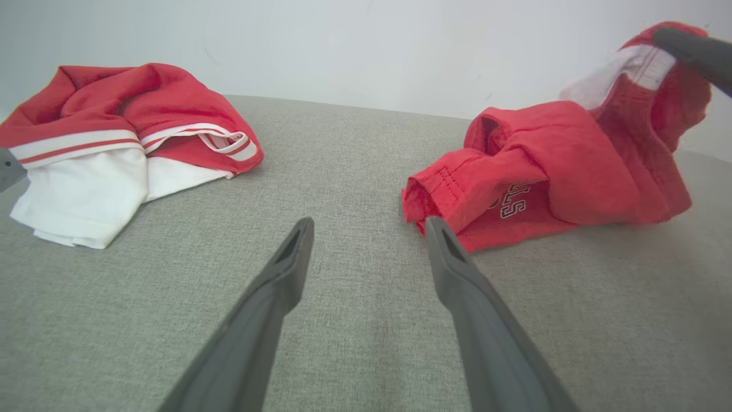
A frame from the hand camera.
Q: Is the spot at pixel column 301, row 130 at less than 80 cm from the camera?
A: yep
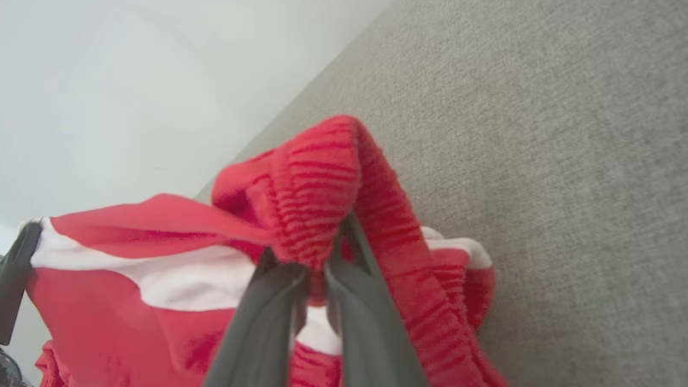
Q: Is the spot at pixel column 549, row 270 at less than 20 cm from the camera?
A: yep
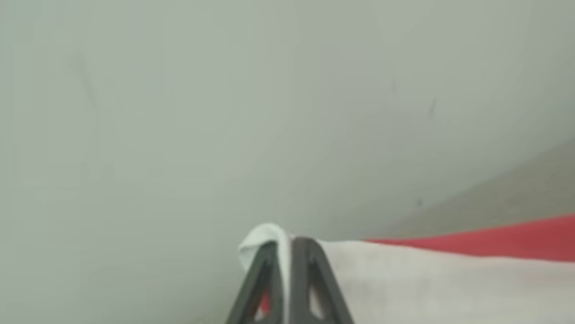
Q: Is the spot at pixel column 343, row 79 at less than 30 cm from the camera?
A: nope
